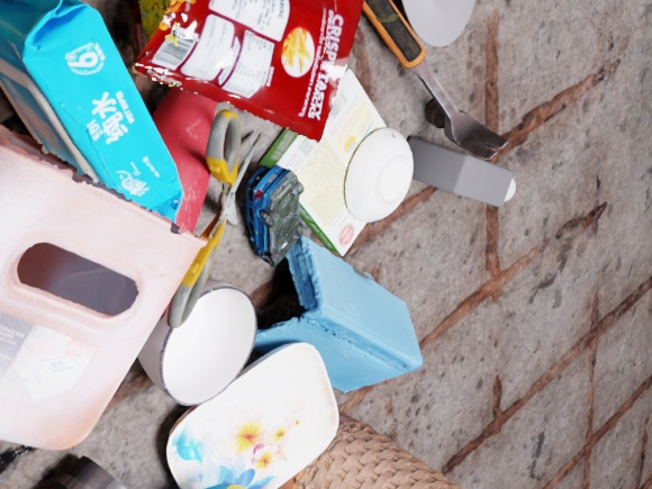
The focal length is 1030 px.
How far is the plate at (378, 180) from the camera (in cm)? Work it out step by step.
Edges: (378, 128), (378, 220)
Real size ≈ 9.7 cm
Size in the image = 220 − 128 = 92 px
Distance = focal length × real size / size in the image = 1030 × 9.7 / 92 = 108.6 cm
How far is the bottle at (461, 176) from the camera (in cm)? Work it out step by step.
Edges: (411, 152), (516, 189)
Real size ≈ 13.0 cm
Size in the image = √((516 − 411)² + (189 − 152)²) = 111 px
Distance = focal length × real size / size in the image = 1030 × 13.0 / 111 = 120.6 cm
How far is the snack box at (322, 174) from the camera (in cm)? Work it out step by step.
Edges: (352, 71), (339, 255)
Real size ≈ 19.1 cm
Size in the image = √((352 − 339)² + (255 − 71)²) = 184 px
Distance = focal length × real size / size in the image = 1030 × 19.1 / 184 = 106.9 cm
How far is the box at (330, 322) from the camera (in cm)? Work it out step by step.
Edges: (299, 238), (420, 366)
Real size ≈ 19.3 cm
Size in the image = √((420 − 299)² + (366 − 238)²) = 176 px
Distance = focal length × real size / size in the image = 1030 × 19.3 / 176 = 112.9 cm
